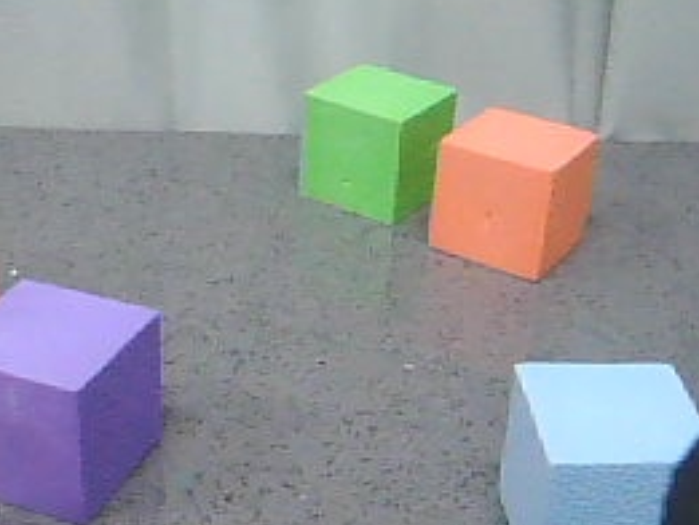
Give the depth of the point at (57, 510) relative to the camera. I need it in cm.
47.5 cm
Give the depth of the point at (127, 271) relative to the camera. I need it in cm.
64.2 cm
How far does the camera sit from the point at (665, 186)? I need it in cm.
75.8 cm
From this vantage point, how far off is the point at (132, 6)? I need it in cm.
76.8 cm
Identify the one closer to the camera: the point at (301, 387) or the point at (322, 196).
the point at (301, 387)
